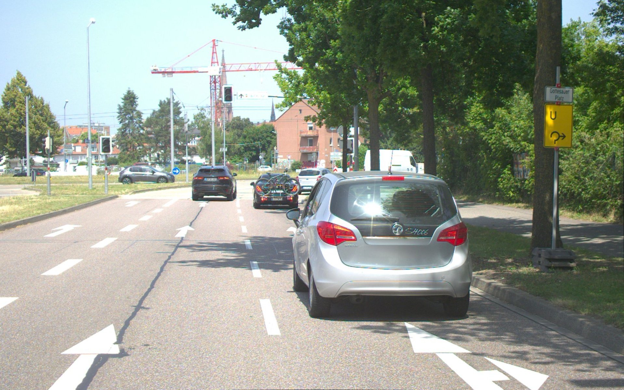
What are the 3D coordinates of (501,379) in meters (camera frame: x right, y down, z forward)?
(1.46, 1.43, 8.49)

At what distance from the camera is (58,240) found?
2456cm

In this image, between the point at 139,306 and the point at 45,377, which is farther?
the point at 139,306

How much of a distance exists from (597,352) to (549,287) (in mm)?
3527

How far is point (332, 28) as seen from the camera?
118 feet

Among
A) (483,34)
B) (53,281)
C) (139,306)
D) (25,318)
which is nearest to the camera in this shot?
(25,318)

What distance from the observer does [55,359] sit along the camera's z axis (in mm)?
9159

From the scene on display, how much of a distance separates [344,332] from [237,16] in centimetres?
948

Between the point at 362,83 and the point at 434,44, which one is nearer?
the point at 434,44

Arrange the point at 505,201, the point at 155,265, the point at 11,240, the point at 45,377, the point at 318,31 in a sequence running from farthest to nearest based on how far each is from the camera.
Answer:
the point at 505,201
the point at 318,31
the point at 11,240
the point at 155,265
the point at 45,377

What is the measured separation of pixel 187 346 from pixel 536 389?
3326 millimetres

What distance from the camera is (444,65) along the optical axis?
29.4 m

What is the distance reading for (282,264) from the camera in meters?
19.0

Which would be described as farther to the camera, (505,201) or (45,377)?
(505,201)

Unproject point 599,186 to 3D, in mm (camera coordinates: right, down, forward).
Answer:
(7950, -134, 30621)

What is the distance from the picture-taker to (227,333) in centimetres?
1081

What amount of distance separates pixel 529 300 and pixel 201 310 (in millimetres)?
3794

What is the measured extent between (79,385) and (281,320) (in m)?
3.97

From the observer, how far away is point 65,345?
991 centimetres

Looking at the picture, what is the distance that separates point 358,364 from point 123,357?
6.49 feet

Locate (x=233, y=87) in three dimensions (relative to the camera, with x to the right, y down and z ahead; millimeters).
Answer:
(-4258, -5687, 61685)

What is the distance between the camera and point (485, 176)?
45267 mm

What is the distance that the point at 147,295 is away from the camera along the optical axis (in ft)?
45.9
